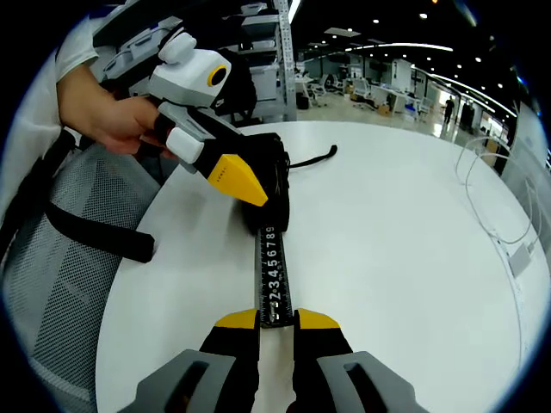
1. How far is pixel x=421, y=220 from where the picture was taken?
about 18.6 centimeters
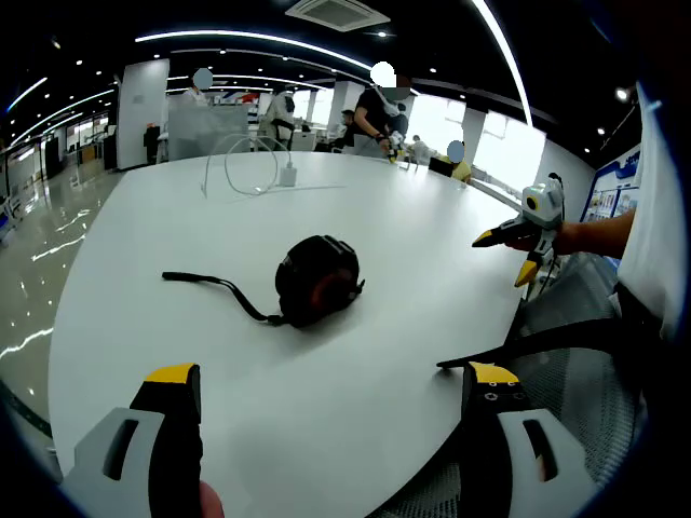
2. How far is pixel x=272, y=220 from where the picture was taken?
about 43.0 centimeters
